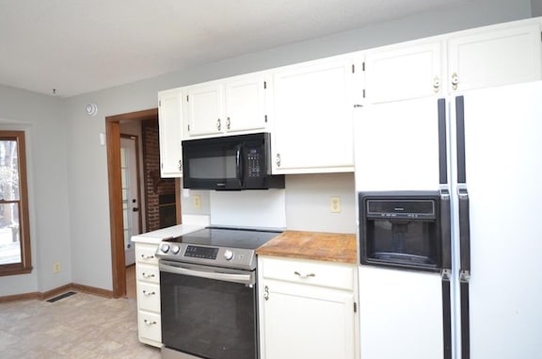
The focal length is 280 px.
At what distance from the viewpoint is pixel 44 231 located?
341cm

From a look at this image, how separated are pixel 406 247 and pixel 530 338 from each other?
593 mm

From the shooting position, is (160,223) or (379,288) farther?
(160,223)

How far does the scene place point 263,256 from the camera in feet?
5.92

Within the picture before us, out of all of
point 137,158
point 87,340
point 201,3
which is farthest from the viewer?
point 137,158

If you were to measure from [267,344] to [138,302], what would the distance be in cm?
119

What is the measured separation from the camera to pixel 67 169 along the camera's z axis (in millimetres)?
3644

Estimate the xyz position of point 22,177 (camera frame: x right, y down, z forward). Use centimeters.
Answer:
(-304, -2, 331)

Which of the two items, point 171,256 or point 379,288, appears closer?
point 379,288

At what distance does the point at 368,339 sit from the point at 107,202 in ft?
10.4

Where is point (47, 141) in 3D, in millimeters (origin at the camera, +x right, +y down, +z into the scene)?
(-2827, -475, 3451)

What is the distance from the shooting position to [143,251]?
2.24 meters

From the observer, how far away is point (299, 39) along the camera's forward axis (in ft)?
7.59

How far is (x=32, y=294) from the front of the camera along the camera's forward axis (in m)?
3.36

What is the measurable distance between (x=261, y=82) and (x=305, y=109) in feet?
1.37

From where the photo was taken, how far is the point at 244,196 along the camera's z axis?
2.54 m

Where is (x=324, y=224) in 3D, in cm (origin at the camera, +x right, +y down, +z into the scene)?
(43, 37, 228)

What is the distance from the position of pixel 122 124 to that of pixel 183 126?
2547mm

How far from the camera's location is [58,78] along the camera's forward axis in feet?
9.64

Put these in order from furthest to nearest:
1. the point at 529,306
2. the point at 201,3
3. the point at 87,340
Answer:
the point at 87,340
the point at 201,3
the point at 529,306

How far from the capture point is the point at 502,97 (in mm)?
1262

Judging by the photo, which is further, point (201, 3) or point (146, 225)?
point (146, 225)

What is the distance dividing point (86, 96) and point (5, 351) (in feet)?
9.10
